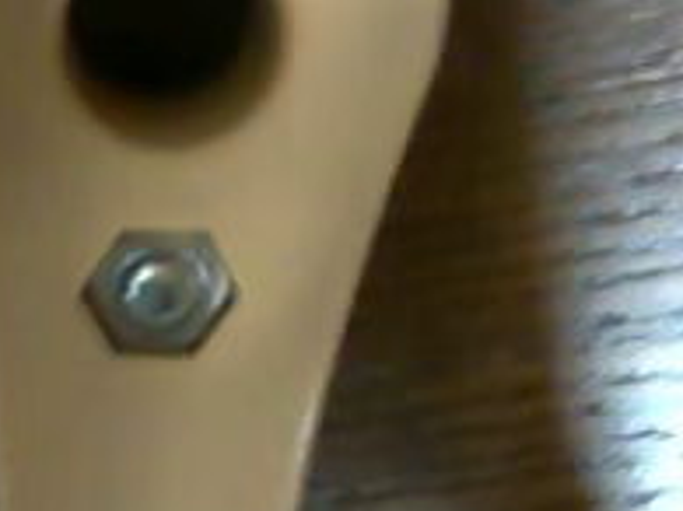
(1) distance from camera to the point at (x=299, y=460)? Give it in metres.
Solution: 0.064
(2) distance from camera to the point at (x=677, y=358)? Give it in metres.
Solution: 0.086
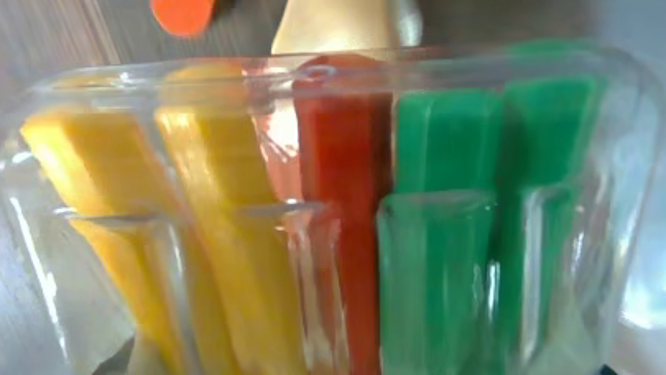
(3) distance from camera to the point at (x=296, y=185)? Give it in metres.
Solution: 0.061
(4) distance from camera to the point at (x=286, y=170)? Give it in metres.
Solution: 0.060
